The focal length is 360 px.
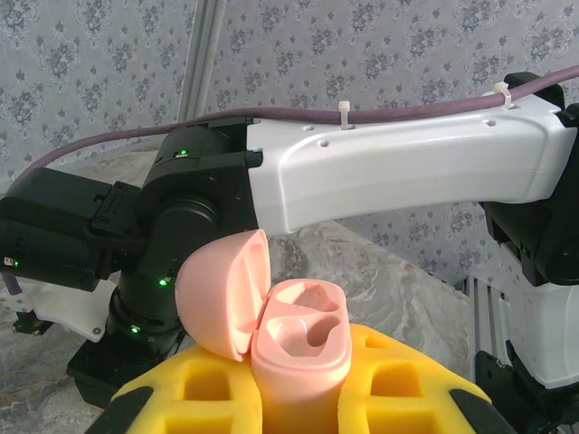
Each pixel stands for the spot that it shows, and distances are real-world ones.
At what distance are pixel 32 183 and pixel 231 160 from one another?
0.411 feet

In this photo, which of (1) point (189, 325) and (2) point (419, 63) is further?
(2) point (419, 63)

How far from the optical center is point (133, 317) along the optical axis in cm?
25.3

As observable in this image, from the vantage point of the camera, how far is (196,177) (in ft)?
0.60

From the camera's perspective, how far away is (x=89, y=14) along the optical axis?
527mm

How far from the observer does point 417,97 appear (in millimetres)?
652

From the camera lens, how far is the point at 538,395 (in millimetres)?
393

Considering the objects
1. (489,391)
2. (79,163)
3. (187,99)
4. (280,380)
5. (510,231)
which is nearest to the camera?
(280,380)

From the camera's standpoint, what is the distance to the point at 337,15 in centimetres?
65.2

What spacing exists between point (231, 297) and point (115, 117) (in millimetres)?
717

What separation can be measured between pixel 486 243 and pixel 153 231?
696 millimetres

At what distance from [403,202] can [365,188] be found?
2.7cm

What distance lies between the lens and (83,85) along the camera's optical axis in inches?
22.68

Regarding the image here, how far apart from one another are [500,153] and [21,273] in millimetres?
292

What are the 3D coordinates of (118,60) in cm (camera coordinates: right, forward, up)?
(-30.6, 61.5, 27.6)

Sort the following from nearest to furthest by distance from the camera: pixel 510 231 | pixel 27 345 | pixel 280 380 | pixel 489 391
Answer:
1. pixel 280 380
2. pixel 510 231
3. pixel 27 345
4. pixel 489 391

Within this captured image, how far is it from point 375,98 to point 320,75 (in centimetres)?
12.0

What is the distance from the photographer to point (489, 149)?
0.20m

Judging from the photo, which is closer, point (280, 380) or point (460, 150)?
point (280, 380)

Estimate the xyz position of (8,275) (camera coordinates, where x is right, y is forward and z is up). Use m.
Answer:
(-0.200, 0.246, -0.041)

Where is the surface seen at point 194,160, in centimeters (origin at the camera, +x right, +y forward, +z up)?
(-5.3, 19.0, 3.1)

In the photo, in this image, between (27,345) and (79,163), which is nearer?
(27,345)

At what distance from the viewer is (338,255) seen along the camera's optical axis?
2.128ft
